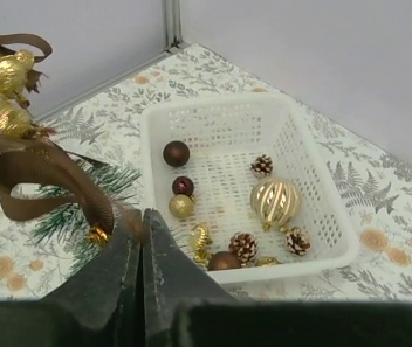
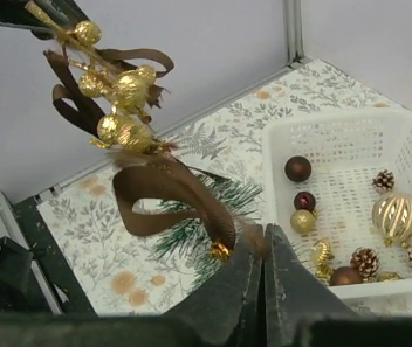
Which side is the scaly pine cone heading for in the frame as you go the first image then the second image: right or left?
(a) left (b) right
b
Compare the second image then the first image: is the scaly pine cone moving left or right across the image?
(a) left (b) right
a
